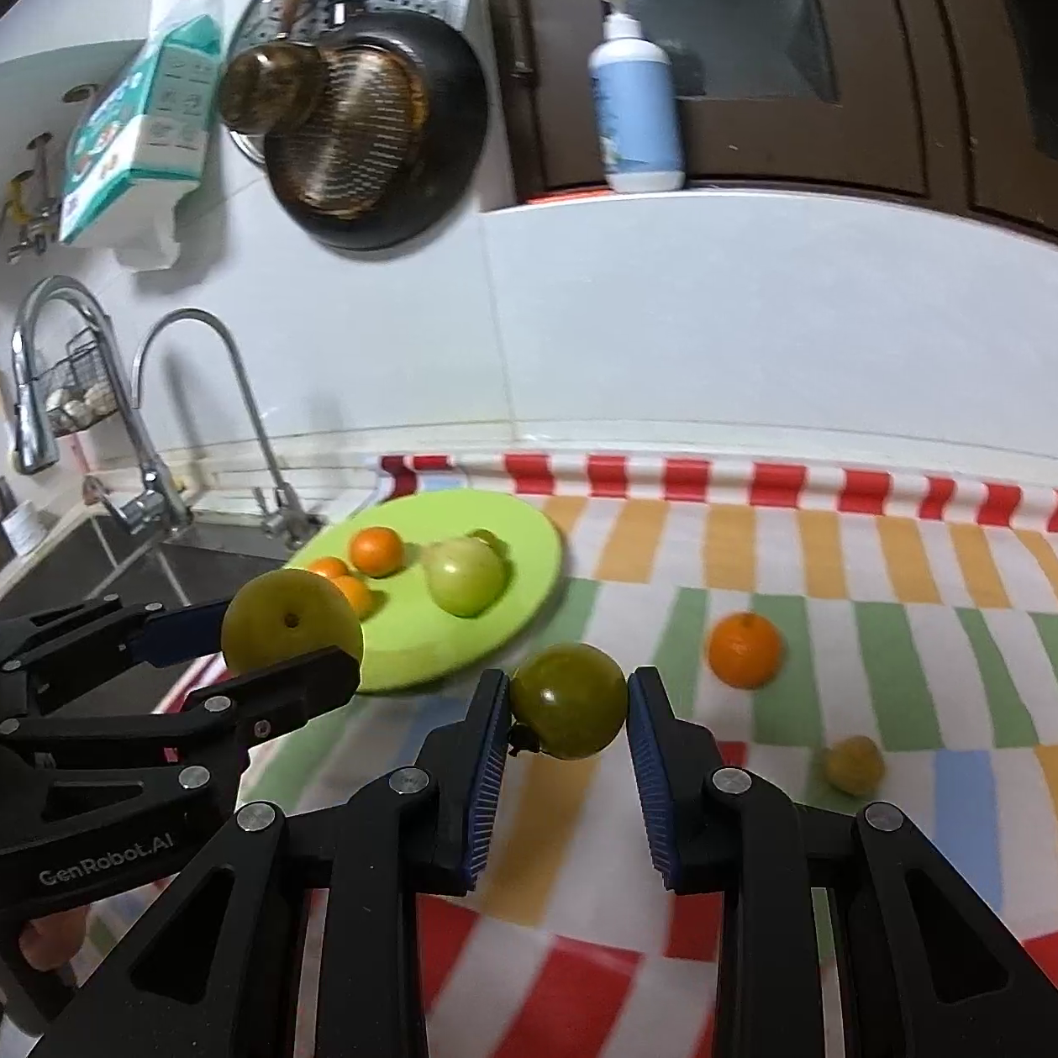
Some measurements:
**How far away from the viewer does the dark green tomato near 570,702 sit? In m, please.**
Relative to the camera, the dark green tomato near 570,702 sits at a depth of 0.109m.

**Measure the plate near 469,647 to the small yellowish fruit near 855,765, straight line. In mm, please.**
The real-world distance between the plate near 469,647 and the small yellowish fruit near 855,765 is approximately 211mm.

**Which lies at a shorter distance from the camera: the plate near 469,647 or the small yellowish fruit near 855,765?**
Depth-wise, of the plate near 469,647 and the small yellowish fruit near 855,765, the nearer is the small yellowish fruit.

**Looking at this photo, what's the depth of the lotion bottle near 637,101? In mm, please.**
The lotion bottle near 637,101 sits 266mm from the camera.

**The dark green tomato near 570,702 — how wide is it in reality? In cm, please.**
The real width of the dark green tomato near 570,702 is roughly 2.6cm.

